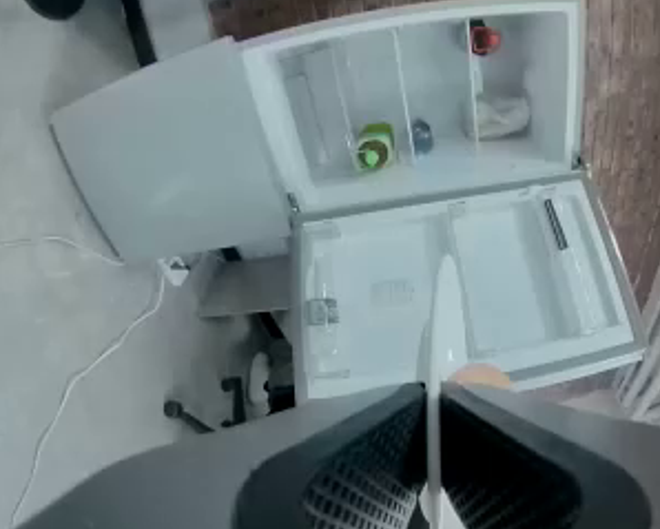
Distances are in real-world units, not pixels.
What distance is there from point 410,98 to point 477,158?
1.230 ft

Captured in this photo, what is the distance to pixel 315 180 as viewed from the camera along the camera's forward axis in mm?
1013

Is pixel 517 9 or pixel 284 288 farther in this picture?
pixel 284 288

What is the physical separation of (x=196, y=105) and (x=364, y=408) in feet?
2.676

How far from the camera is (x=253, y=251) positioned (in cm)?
164.7

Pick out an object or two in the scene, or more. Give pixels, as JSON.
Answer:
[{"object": "egg", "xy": [483, 379]}, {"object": "plate", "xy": [441, 341]}]

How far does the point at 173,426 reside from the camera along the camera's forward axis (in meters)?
1.242

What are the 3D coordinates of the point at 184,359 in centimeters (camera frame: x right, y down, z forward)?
(-58.8, 38.1, 136.6)

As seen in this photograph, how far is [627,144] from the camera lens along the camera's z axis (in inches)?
42.07

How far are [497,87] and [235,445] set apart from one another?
1.221 meters

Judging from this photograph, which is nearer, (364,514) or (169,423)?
(364,514)

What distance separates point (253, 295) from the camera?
1.466 meters

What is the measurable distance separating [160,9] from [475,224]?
136.9cm

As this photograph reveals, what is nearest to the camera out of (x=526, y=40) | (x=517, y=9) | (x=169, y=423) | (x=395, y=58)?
(x=517, y=9)

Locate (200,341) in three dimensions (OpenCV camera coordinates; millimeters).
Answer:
(-560, 332, 1474)

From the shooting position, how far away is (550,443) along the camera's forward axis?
59mm

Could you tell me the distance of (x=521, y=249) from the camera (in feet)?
2.215

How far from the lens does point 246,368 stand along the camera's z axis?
1.808 m
